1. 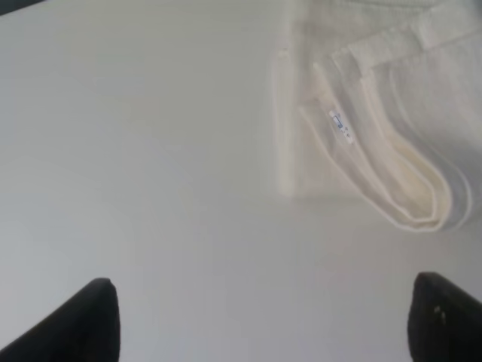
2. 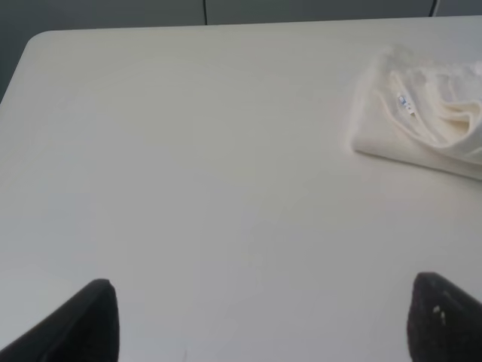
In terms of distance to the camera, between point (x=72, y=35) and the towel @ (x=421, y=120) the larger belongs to point (x=72, y=35).
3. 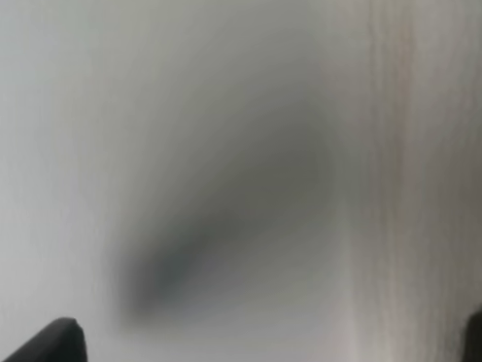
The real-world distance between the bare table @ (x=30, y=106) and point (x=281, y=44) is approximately 5 cm.
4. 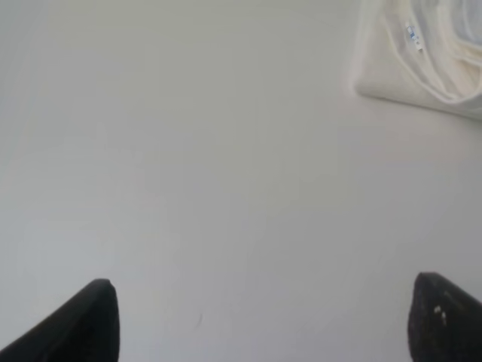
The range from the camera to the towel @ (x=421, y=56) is 46 cm.
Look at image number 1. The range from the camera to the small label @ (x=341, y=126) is 40 cm.
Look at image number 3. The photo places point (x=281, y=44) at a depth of 10 cm.
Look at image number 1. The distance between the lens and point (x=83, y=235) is 40 cm.
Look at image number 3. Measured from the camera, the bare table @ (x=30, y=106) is 11 cm away.
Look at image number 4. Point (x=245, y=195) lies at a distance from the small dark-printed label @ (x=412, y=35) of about 23 cm.
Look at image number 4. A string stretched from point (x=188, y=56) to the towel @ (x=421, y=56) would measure 24 cm.
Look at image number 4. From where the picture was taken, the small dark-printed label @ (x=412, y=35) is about 47 cm away.
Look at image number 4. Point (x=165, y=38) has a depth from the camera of 52 cm.
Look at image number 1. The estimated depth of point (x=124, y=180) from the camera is 41 cm.
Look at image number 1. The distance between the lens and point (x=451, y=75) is 39 cm.
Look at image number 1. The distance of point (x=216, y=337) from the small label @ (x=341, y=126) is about 21 cm.
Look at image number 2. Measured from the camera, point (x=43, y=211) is 46 cm away.
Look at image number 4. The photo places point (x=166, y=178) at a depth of 46 cm.
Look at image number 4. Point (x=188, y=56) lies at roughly 51 cm from the camera.
